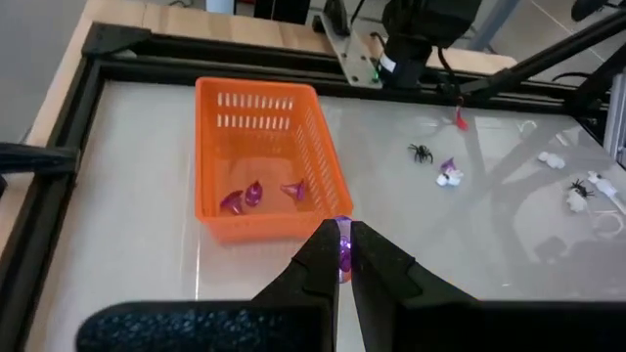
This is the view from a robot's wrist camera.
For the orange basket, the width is eleven centimetres.
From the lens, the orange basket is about thirty-two centimetres away.
